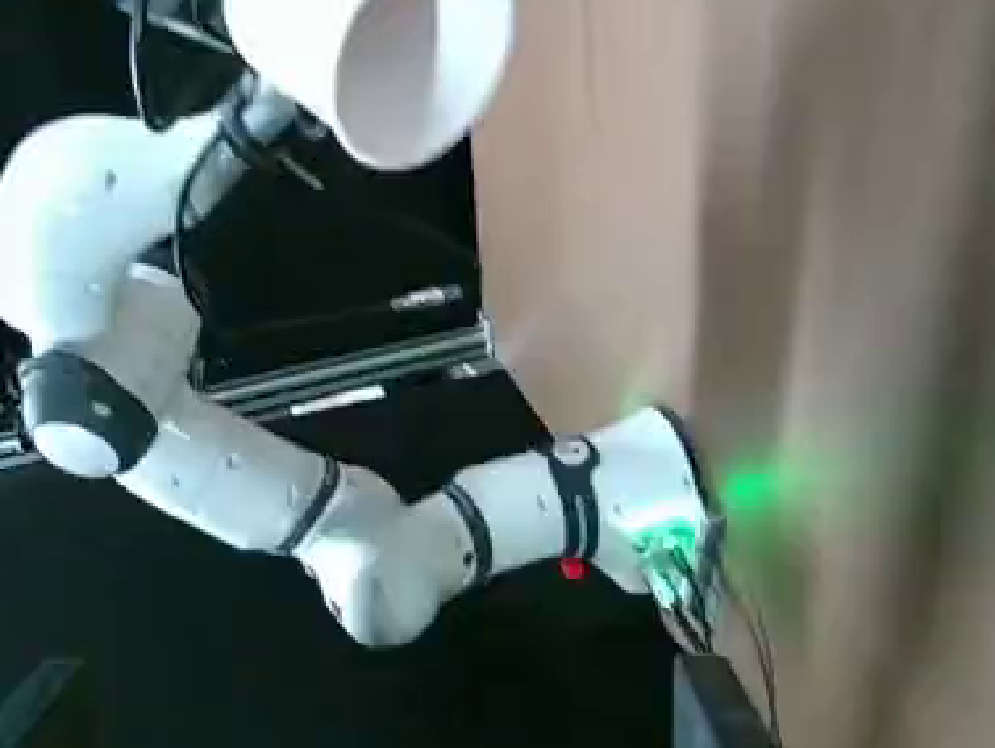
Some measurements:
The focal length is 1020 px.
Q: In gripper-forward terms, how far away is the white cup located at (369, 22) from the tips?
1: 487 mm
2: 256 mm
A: 2
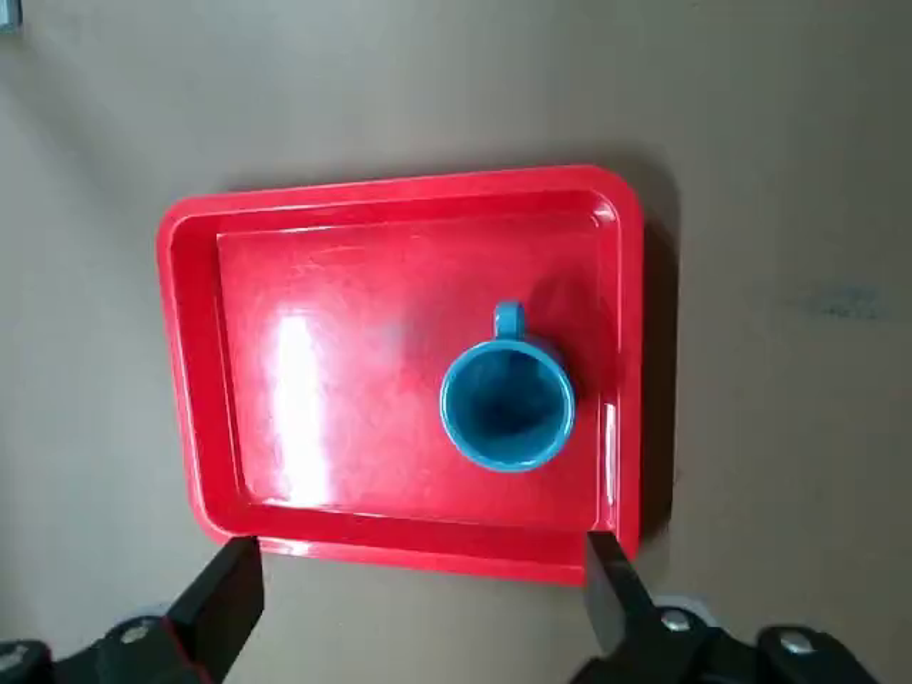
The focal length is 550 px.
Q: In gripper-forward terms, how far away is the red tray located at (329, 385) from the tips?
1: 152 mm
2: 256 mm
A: 2
